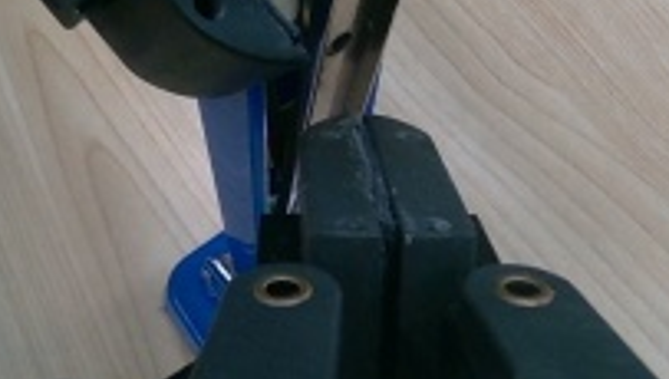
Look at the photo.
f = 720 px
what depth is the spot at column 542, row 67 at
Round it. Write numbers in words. Twenty-three centimetres.
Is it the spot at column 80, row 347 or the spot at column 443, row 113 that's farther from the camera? The spot at column 443, row 113.
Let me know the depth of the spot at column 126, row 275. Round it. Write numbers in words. Eighteen centimetres.
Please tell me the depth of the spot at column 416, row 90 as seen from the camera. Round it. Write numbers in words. Twenty-two centimetres.
